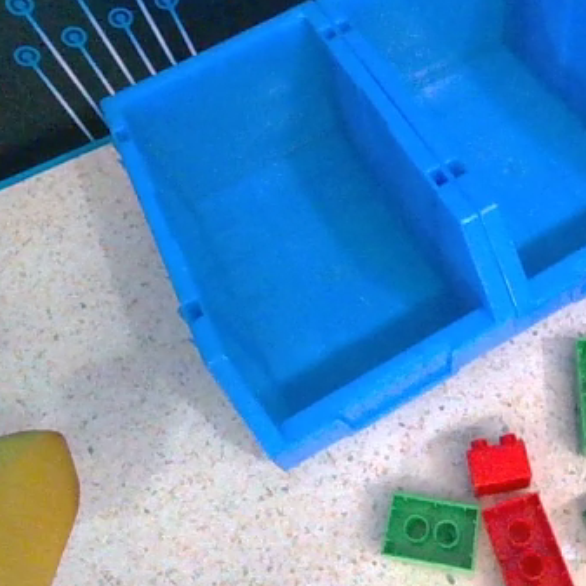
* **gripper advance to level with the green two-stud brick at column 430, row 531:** 17.3 cm
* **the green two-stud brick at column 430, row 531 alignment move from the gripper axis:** 1.4 cm to the right, 23.1 cm down
